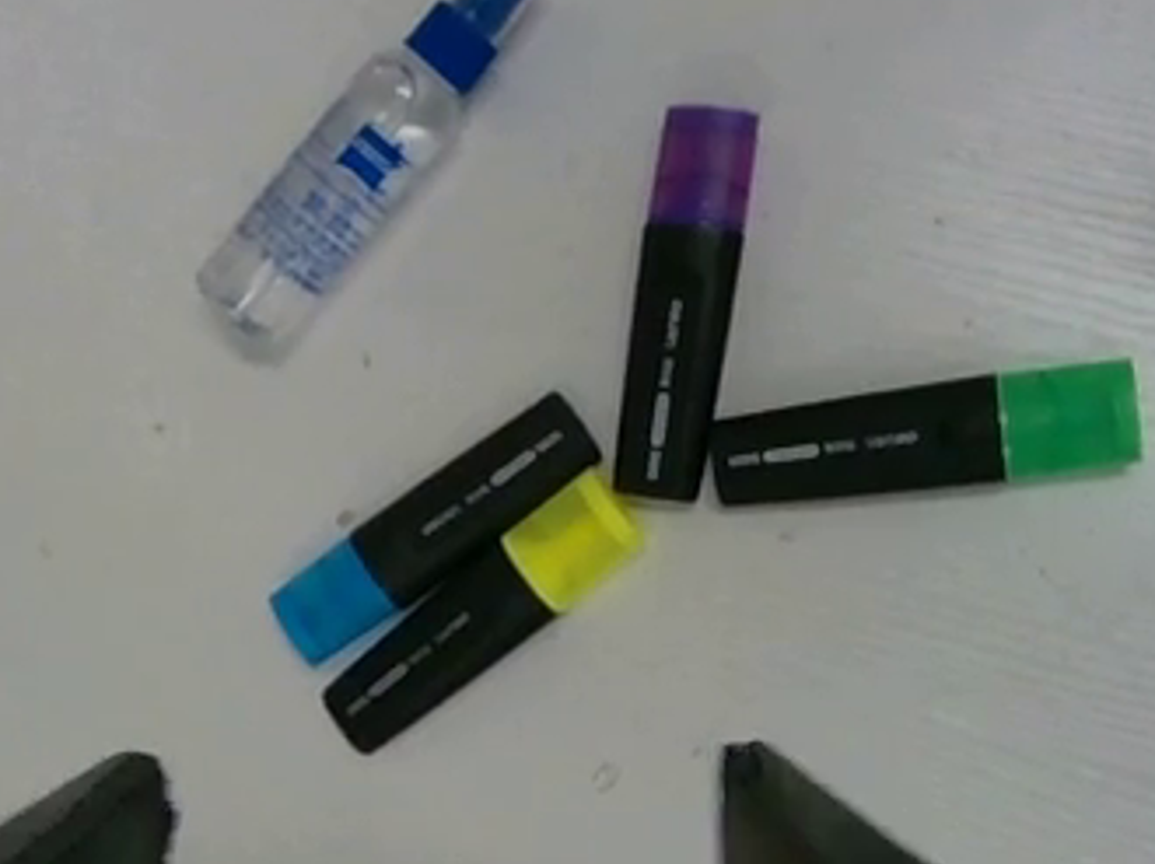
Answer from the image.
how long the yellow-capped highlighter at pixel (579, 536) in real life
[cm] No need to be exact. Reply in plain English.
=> The longest visible dimension of the yellow-capped highlighter at pixel (579, 536) is 10 cm.
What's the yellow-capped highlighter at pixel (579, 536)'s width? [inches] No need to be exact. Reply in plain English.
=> The span of the yellow-capped highlighter at pixel (579, 536) from edge to edge is 1 in.
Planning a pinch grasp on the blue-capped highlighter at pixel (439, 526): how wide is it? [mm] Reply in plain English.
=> Edge to edge, the blue-capped highlighter at pixel (439, 526) spans 26 mm.
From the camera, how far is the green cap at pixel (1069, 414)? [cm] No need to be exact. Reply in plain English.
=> The distance from the camera to the green cap at pixel (1069, 414) is 34 cm.
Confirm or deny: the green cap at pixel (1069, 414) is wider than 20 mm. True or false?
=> True
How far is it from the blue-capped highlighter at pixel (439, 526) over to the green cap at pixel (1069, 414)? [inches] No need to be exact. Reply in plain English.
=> The distance separating the blue-capped highlighter at pixel (439, 526) and the green cap at pixel (1069, 414) is roughly 7 in.
